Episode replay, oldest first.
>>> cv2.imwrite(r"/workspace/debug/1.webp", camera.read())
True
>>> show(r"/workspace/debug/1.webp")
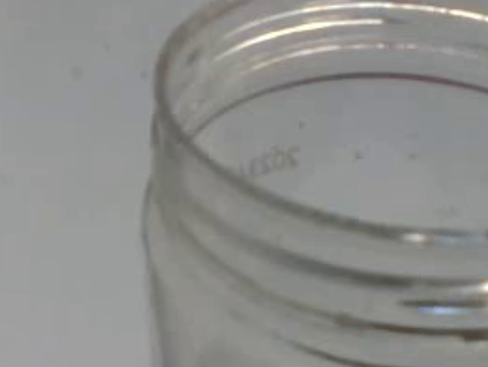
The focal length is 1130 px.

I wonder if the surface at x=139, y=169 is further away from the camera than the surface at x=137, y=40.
No

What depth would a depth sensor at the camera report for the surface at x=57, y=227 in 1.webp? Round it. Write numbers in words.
Nineteen inches

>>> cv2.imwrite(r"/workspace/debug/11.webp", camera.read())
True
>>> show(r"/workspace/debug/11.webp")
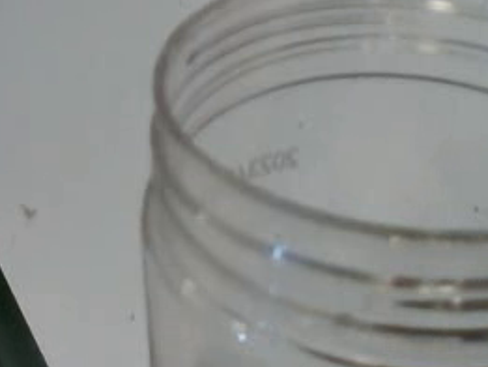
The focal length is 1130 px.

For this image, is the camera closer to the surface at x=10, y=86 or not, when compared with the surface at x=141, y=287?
No

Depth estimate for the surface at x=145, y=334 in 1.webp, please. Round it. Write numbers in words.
Sixteen inches

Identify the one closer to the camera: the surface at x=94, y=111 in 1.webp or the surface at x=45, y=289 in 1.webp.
The surface at x=45, y=289 in 1.webp

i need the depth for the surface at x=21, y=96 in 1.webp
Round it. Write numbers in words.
Twenty-two inches

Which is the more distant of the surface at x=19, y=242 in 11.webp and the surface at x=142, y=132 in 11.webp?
The surface at x=19, y=242 in 11.webp

